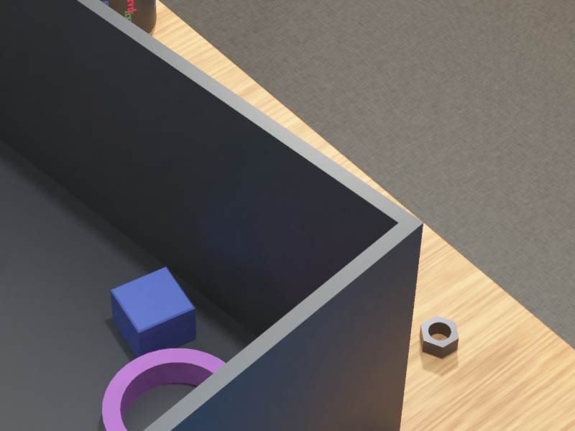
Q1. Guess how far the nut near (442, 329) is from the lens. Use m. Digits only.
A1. 1.27

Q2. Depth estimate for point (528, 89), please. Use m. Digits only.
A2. 2.81

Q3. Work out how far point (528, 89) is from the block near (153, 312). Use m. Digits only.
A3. 1.68

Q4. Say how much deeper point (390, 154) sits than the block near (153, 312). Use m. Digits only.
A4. 1.48

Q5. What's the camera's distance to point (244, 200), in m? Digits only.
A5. 1.17

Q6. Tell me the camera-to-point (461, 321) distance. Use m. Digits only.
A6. 1.28

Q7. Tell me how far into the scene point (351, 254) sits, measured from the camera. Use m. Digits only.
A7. 1.11

